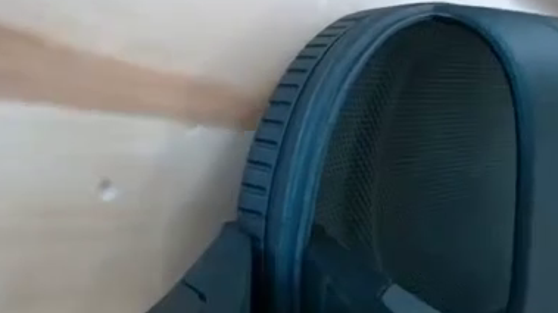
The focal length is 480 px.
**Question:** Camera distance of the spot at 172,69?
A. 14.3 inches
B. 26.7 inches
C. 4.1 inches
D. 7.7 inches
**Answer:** C

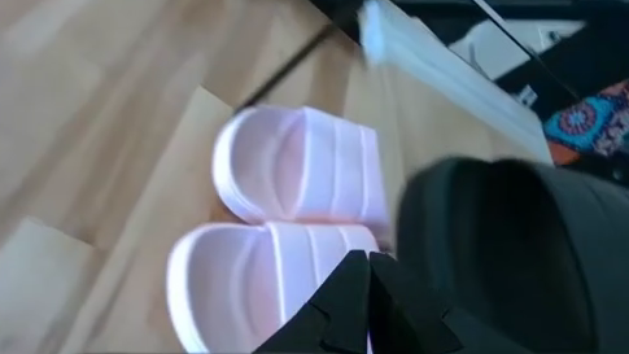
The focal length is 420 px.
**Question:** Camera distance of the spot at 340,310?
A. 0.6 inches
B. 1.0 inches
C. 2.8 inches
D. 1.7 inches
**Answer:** C

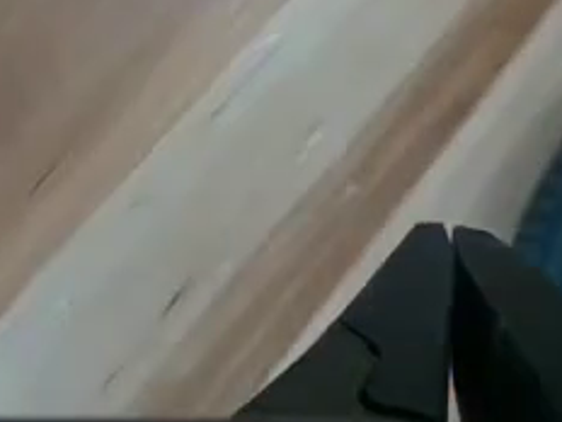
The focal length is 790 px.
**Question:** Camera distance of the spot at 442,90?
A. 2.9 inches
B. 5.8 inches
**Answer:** B

